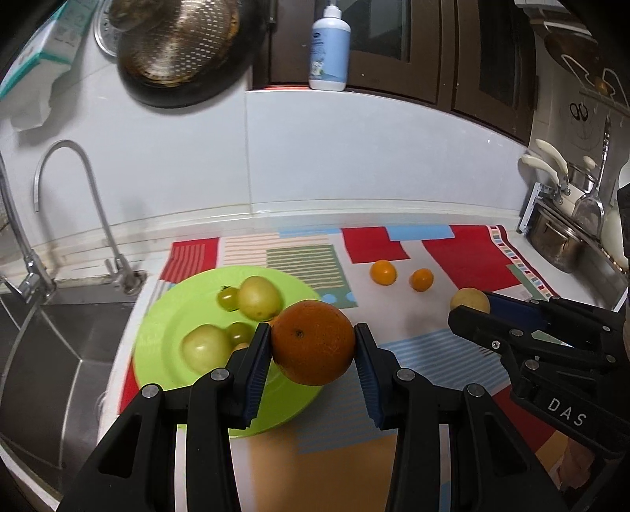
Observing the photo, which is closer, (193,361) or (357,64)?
(193,361)

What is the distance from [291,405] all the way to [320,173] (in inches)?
13.21

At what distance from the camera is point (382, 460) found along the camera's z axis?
150mm

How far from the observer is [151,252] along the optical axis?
0.374 metres

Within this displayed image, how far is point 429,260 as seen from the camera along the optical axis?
380 mm

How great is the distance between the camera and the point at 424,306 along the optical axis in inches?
11.72

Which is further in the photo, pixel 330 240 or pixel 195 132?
pixel 330 240

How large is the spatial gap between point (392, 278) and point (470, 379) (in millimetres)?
169

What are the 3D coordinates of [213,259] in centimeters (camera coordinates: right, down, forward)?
(-15.3, -1.2, 35.4)

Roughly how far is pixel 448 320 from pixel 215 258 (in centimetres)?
32.9

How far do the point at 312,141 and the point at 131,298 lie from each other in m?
0.379

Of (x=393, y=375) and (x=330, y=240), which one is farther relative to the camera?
(x=330, y=240)

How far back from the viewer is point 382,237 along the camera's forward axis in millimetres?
411

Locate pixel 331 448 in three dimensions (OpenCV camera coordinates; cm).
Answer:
(1.6, 15.1, 16.2)

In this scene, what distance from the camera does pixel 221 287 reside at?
295mm

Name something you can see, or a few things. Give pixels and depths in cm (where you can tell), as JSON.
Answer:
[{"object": "sink", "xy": [59, 346]}, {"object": "large orange", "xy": [313, 342], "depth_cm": 9.9}, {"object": "green plate", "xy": [165, 327], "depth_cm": 23.8}]

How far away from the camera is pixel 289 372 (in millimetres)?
102

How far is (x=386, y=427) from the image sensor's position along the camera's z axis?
0.065 meters
